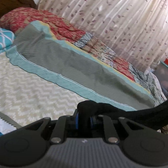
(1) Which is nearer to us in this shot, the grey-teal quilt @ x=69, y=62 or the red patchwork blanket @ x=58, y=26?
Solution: The grey-teal quilt
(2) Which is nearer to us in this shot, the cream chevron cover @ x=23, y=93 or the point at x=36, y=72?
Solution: The cream chevron cover @ x=23, y=93
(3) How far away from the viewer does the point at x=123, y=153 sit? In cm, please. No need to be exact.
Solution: 4 cm
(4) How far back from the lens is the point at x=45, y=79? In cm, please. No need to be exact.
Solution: 45 cm
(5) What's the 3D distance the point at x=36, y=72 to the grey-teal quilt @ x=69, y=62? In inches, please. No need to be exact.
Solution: 9 in
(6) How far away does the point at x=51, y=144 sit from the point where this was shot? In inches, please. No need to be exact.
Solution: 2 in
